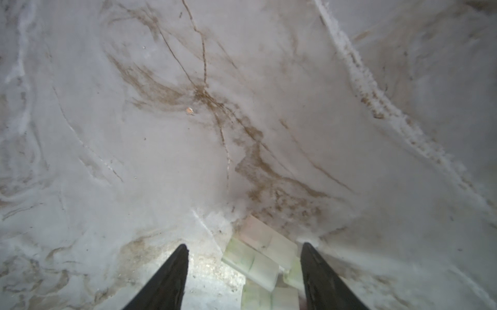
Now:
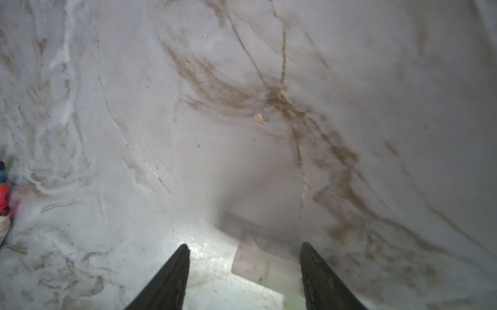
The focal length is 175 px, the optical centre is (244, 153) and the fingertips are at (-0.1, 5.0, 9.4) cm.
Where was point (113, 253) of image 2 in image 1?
[76, 245]
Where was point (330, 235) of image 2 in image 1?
[250, 196]
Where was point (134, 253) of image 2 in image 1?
[96, 241]
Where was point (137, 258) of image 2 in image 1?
[99, 246]
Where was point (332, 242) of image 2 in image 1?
[252, 202]
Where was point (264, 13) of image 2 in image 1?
[187, 29]
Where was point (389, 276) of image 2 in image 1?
[293, 220]
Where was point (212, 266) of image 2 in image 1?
[164, 239]
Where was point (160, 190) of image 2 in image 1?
[115, 181]
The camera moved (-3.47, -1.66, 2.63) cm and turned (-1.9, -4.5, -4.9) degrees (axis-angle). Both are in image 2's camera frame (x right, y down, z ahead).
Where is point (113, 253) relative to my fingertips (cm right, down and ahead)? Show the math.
Same point in image 1: (76, 245)
Lens distortion: small
Corrected for the turn = (76, 245) rotated by (1.9, 4.5, 4.9) degrees = (97, 219)
Parallax in y = 219 - 253 = -34 px
Pixels from centre = 219 - 153 = 66 px
Depth = (focal length * move down - pixels from centre * move ahead) / parallax = (175 * (-1.66) - 66 * 2.63) / (-34) = (-290.5 - 173.58) / (-34) = -464.08 / (-34) = 13.6 cm
Right of the camera ~ -10.2 cm
Down from the camera ~ 7.3 cm
From the fingertips = (right, down, depth) - fingertips = (-10.2, 7.3, 13.6) - (-0.1, 5.0, 9.4) = (-10.1, 2.3, 4.2) cm
If I closed now, would that point be between the fingertips? no
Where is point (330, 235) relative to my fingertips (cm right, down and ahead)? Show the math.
Same point in image 1: (250, 196)
Lens distortion: small
Corrected for the turn = (250, 196) rotated by (1.9, 4.5, 4.9) degrees = (260, 191)
Parallax in x = 260 - 330 = -70 px
Pixels from centre = 260 - 244 = 16 px
Depth = (focal length * move right - pixels from centre * move ahead) / parallax = (175 * (-3.47) - 16 * 2.63) / (-70) = (-607.25 - 42.08) / (-70) = -649.33 / (-70) = 9.3 cm
Right of the camera ~ 4.6 cm
Down from the camera ~ 4.1 cm
From the fingertips = (right, down, depth) - fingertips = (4.6, 4.1, 9.3) - (-0.1, 5.0, 9.4) = (4.7, -0.9, -0.1) cm
If I closed now, would that point be between the fingertips? maybe
